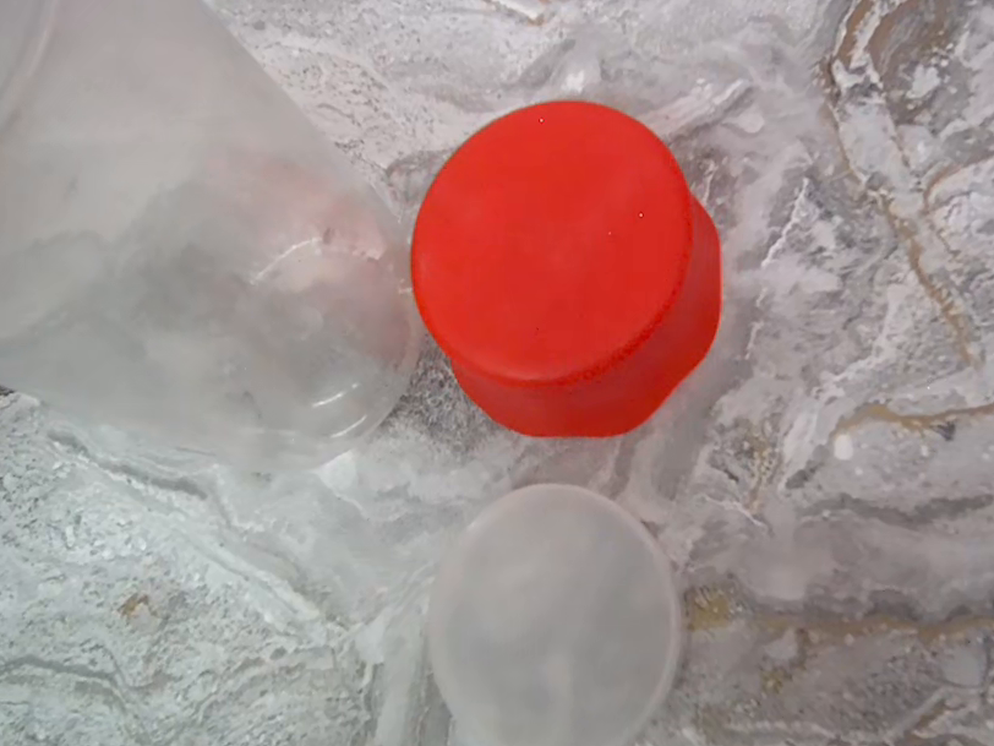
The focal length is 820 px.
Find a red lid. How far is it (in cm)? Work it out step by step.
Location: (567, 243)
Endpoints: (484, 129), (651, 413)
Size in the image = √((651 − 484)² + (413 − 129)²) = 329 px
Real size ≈ 7.2 cm
Depth = focal length × real size / size in the image = 820 × 7.2 / 329 = 17.9 cm
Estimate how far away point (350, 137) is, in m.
0.241
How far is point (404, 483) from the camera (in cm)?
20.8
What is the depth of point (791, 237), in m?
0.197
